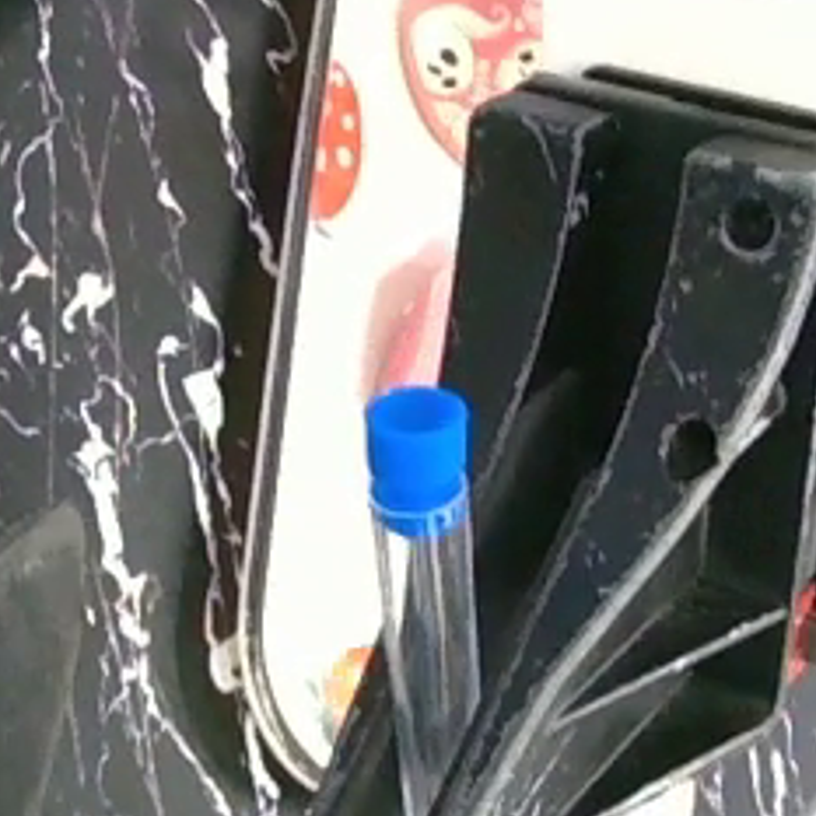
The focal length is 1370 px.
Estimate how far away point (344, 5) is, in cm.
49.9
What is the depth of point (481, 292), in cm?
21.4
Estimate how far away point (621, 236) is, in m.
0.21
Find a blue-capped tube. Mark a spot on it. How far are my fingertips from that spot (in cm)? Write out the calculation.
Where the fingertips would meet: at (488, 558), depth ≈ 14.9 cm
Blue-capped tube: at (418, 422), depth ≈ 16.7 cm
Forward = object depth − fingertip depth = 16.7 − 14.9 = 1.8 cm
Right of the fingertips ≈ -0.9 cm
Down from the fingertips ≈ -1.4 cm
Distance = √(forward² + right² + down²) = √(1.8² + (-0.9)² + (-1.4)²) = 2.5 cm
